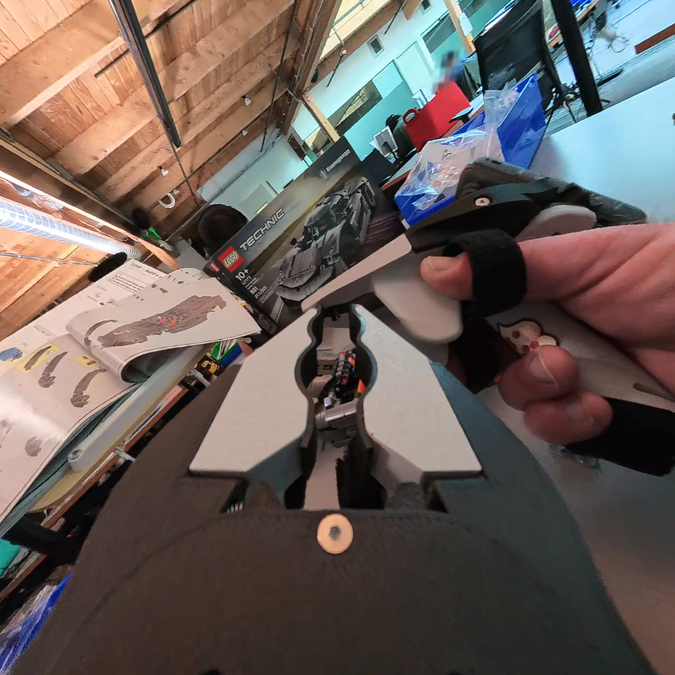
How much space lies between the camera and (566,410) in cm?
11.2

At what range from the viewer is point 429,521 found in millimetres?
51

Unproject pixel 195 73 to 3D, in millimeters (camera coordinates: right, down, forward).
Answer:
(-1896, -3523, 3777)

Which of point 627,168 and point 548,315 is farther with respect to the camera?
point 627,168

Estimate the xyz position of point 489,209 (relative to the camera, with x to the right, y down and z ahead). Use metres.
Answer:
(0.069, -0.059, 0.130)

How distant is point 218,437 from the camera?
0.231ft

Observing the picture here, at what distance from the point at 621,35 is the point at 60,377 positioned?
537.4 cm

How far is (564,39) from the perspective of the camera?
1.048m

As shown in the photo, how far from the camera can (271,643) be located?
38mm

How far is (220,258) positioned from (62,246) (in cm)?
594.3

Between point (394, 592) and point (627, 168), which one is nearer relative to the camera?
point (394, 592)

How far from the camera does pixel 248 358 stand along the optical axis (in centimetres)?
9.7

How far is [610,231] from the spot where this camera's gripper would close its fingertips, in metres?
0.115

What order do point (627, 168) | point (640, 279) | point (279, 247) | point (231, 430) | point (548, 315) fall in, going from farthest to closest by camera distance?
point (279, 247) > point (627, 168) > point (548, 315) > point (640, 279) > point (231, 430)

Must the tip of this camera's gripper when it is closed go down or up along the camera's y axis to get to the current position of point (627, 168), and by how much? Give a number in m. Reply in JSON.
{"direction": "up", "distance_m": 0.177}

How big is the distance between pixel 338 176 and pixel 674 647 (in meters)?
0.694

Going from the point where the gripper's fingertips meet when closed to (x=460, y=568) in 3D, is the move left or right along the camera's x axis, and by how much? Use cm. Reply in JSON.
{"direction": "right", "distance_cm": 1.9}

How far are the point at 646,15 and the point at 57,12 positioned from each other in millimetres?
5803

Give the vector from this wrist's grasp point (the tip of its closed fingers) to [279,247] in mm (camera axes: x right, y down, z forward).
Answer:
(-123, -177, 452)

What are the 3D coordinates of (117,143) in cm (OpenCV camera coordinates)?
(-280.1, -247.8, 361.3)

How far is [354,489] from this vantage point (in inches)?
10.14

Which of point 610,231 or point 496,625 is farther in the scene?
point 610,231

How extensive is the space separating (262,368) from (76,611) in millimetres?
60

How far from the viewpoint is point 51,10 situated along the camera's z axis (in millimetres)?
2296

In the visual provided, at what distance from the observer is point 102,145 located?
3.558 m

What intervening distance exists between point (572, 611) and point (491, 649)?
17 mm

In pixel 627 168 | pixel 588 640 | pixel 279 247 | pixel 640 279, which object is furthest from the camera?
pixel 279 247
